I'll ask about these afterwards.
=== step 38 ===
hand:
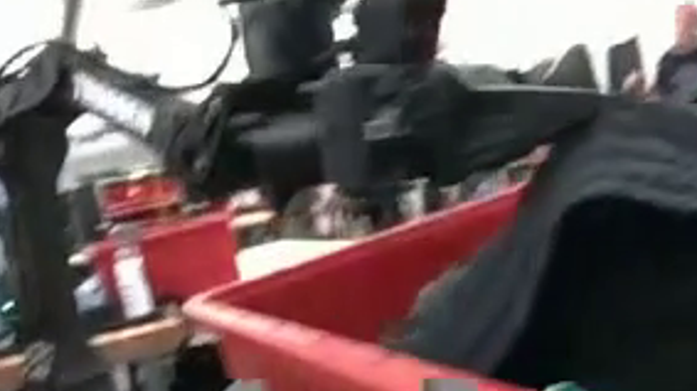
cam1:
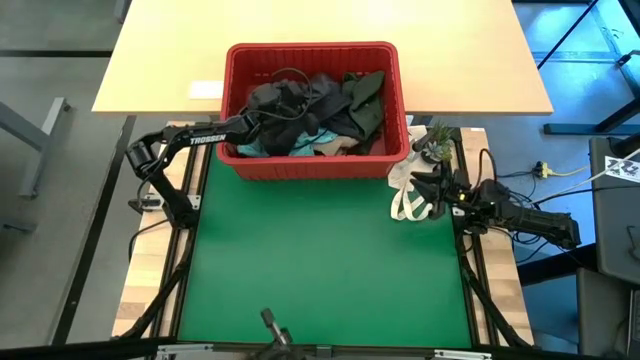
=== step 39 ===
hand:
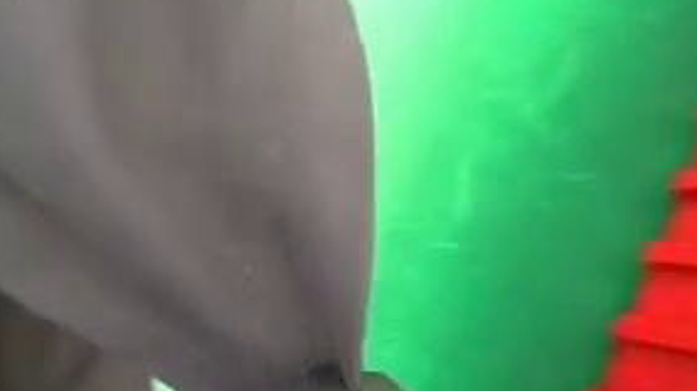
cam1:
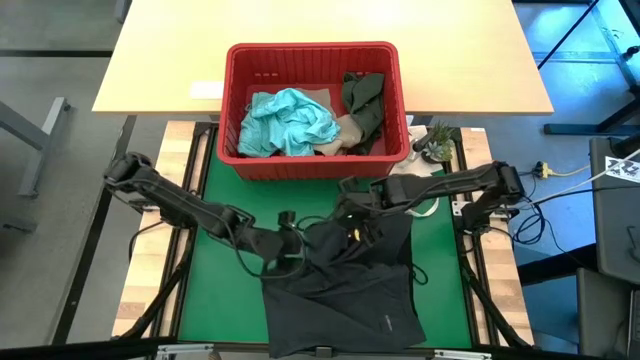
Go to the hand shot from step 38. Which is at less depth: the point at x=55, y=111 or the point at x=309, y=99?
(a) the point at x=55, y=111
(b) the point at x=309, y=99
b
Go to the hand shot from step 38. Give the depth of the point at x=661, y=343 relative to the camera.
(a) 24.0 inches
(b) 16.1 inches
b
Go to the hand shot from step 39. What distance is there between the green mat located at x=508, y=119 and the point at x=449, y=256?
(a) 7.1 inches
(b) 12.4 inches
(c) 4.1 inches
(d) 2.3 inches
d
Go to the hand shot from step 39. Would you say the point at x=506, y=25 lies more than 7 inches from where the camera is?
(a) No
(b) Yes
b
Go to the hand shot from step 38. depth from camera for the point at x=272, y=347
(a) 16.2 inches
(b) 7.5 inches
a
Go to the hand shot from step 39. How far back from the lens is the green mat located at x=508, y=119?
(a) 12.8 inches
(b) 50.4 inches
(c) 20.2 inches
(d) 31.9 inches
a
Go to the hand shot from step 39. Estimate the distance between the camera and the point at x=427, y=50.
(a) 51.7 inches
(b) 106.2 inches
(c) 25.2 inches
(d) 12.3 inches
d
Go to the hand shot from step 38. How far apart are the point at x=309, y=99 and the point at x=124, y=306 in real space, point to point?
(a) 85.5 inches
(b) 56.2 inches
a
